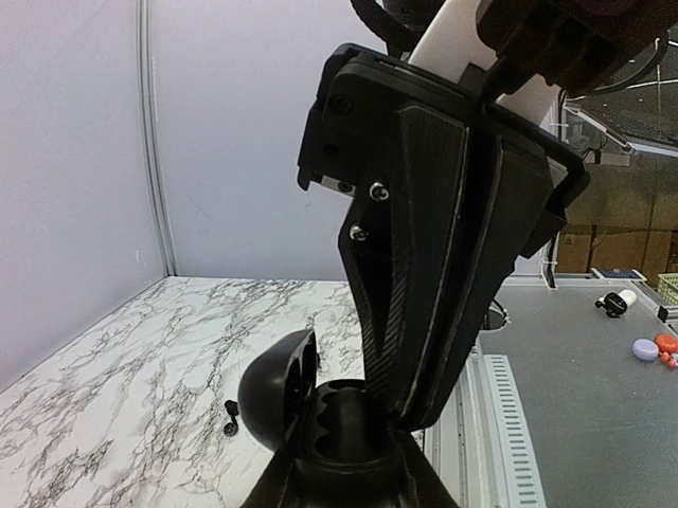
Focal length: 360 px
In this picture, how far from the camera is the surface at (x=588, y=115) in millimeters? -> The camera is 559 mm from the surface at (x=588, y=115).
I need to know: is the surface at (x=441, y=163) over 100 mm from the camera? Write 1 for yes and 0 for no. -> 0
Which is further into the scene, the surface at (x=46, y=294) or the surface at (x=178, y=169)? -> Looks like the surface at (x=178, y=169).
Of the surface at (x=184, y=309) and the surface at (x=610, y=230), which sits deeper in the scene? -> The surface at (x=610, y=230) is the more distant one.
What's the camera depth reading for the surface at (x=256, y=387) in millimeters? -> 70 mm from the camera.
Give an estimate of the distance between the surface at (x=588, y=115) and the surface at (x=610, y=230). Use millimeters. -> Somewhere around 2179 mm.
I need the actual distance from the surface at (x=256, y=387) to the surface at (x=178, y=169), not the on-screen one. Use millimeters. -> ~972 mm
